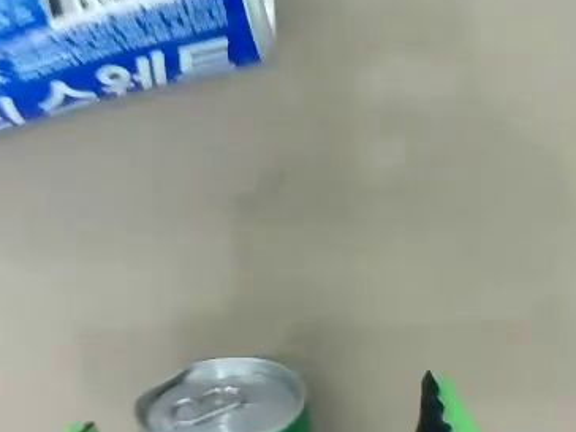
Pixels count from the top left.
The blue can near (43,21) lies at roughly 4.7 inches from the camera.
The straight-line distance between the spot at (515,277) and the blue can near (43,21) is 6.4 inches.
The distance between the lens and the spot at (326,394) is 7.7 inches.
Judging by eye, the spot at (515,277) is 7.2 inches from the camera.
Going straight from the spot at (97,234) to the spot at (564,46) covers 6.7 inches.
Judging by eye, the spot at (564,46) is 6.6 inches from the camera.
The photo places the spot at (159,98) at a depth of 7.1 inches.
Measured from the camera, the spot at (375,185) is 7.1 inches away.
